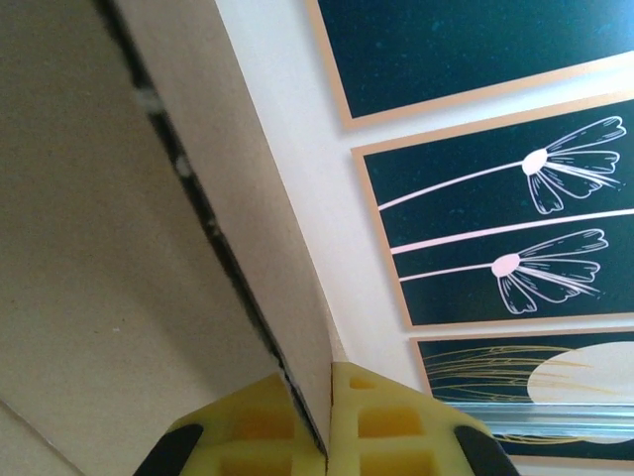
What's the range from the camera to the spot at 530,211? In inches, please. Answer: 16.9 inches.
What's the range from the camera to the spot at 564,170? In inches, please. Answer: 15.3 inches.
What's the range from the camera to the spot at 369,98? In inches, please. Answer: 14.6 inches.
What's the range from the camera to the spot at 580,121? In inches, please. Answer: 14.0 inches.
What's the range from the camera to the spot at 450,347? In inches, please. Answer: 24.6 inches.
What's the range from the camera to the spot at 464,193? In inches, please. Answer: 16.8 inches.
